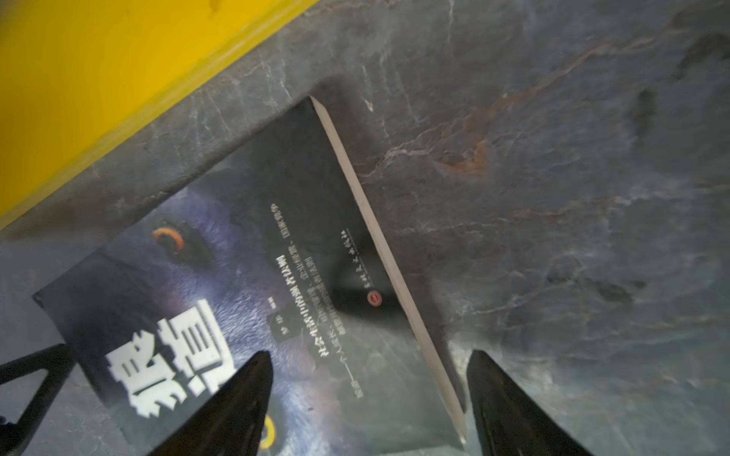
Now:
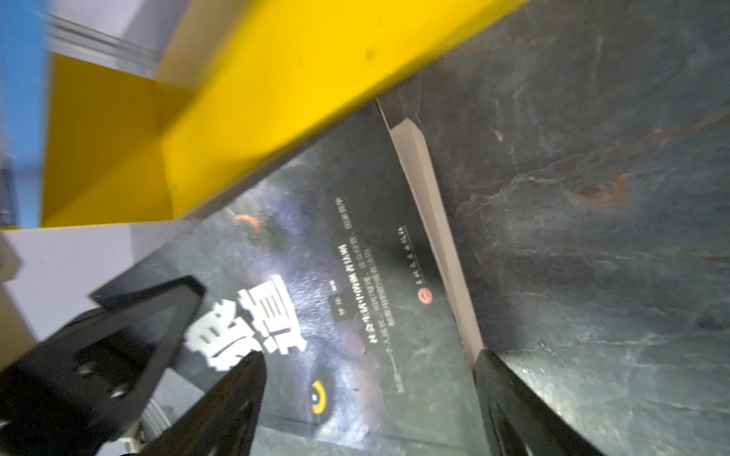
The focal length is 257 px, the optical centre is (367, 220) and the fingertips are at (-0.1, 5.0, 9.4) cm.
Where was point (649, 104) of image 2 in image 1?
[496, 69]
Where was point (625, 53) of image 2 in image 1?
[473, 16]
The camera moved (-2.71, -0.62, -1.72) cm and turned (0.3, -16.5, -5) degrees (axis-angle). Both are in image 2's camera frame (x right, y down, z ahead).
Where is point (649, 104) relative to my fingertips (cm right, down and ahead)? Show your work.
Match in image 1: (496, 69)
Lens distortion: small
With the camera's turn undone = (496, 69) rotated by (-0.3, 16.5, 5) degrees = (625, 54)
Disparity in y = 54 - 104 = -50 px
Pixels from centre = 54 - 220 = -166 px
Depth = (focal length * move down - pixels from centre * move ahead) / disparity = (257 * (-0.62) - (-166) * (-1.72)) / (-50) = (-159.34 - 285.52) / (-50) = -444.86 / (-50) = 8.9 cm
Right of the camera ≈ 9.8 cm
Down from the camera ≈ -3.8 cm
Offset = (right, down, depth) - fingertips = (9.8, -3.8, 8.9) - (-0.1, 5.0, 9.4) = (9.9, -8.8, -0.5) cm
Would the fingertips close on that exact spot? no
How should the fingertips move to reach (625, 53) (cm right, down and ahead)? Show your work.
Match in image 1: (473, 16)
Lens distortion: small
With the camera's turn undone = (473, 16) rotated by (-0.3, 16.5, 5) degrees = (596, -7)
Disparity in y = -7 - 53 = -60 px
Pixels from centre = -7 - 220 = -227 px
Depth = (focal length * move down - pixels from centre * move ahead) / disparity = (257 * (-0.62) - (-227) * (-1.72)) / (-60) = (-159.34 - 390.44) / (-60) = -549.78 / (-60) = 9.2 cm
Right of the camera ≈ 9.3 cm
Down from the camera ≈ -5.6 cm
Offset = (right, down, depth) - fingertips = (9.3, -5.6, 9.2) - (-0.1, 5.0, 9.4) = (9.4, -10.6, -0.2) cm
Would the fingertips close on that exact spot? no
